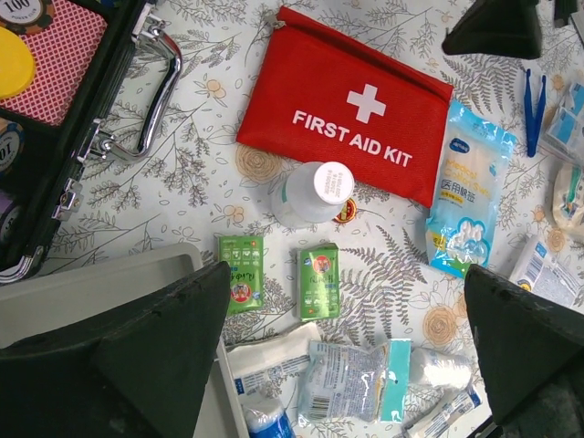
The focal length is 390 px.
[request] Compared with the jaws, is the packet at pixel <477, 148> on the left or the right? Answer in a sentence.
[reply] Relative to the end effector, the packet at pixel <477, 148> falls on the right.
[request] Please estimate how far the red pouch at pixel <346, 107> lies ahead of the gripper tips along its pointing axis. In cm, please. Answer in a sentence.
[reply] In the gripper's forward direction, the gap from the tips to the red pouch at pixel <346, 107> measures 22.2 cm.
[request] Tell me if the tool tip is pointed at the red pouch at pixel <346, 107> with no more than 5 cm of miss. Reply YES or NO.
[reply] NO
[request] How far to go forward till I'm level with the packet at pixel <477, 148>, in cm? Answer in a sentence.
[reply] Looking down the gripper's axis, the fingertips are behind the packet at pixel <477, 148> by 25.6 cm.
